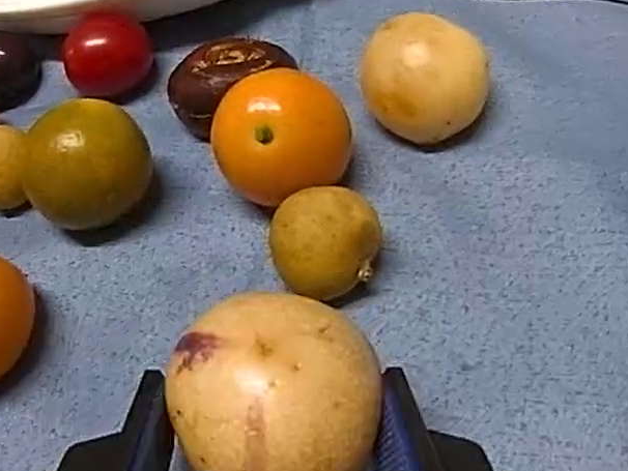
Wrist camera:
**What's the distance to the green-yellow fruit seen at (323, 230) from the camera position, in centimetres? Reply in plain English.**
The z-distance from the camera to the green-yellow fruit seen at (323, 230) is 14.7 cm.

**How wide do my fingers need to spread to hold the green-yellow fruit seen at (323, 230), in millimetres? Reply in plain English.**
The span of the green-yellow fruit seen at (323, 230) from edge to edge is 27 mm.

